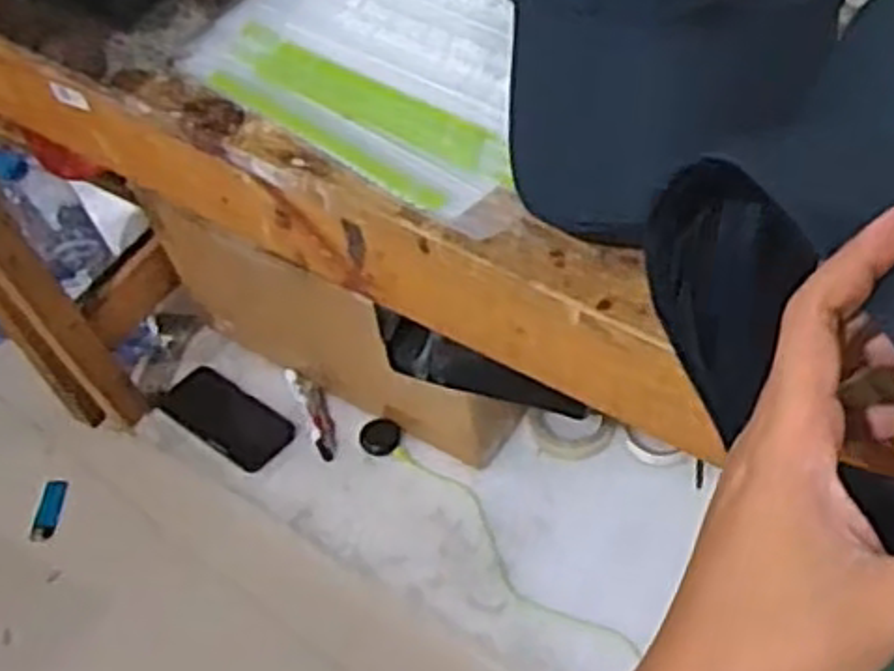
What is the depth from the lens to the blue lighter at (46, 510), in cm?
133.7
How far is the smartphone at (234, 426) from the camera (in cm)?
134.6
